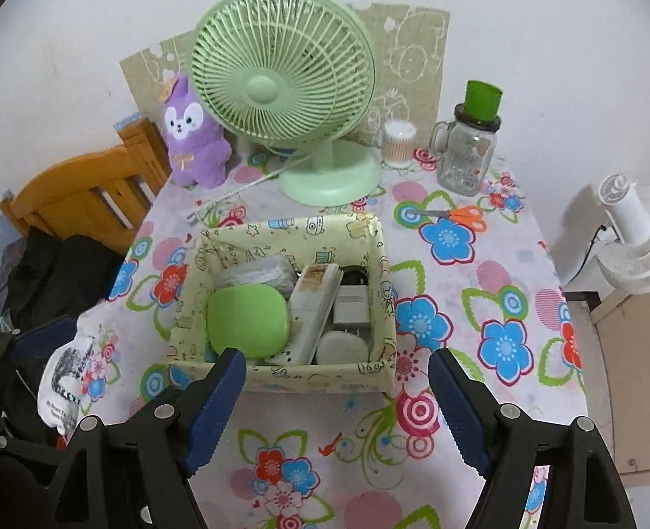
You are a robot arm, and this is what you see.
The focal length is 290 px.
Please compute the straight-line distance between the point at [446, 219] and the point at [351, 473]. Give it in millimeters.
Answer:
363
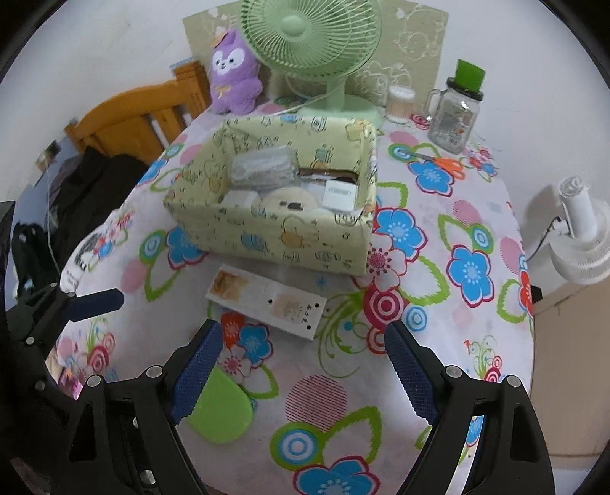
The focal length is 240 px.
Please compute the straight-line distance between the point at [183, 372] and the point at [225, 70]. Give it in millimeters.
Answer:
546
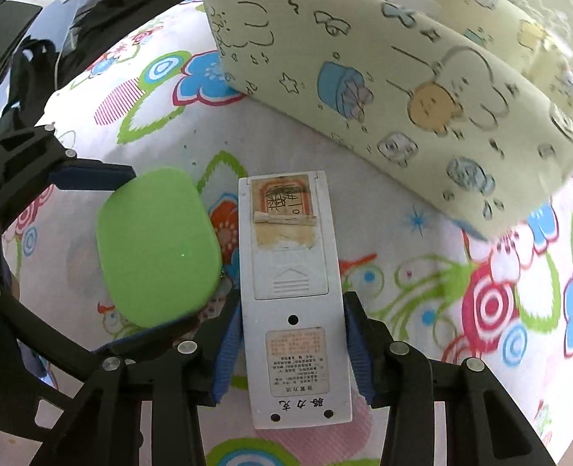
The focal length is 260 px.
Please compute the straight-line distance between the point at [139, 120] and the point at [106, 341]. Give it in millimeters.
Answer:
165
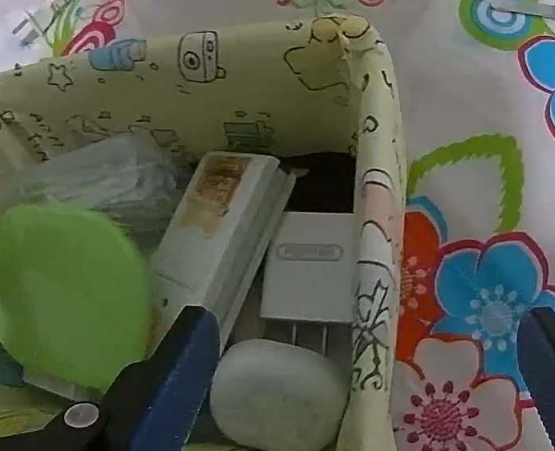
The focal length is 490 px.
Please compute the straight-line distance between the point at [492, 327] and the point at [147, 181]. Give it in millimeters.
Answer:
163
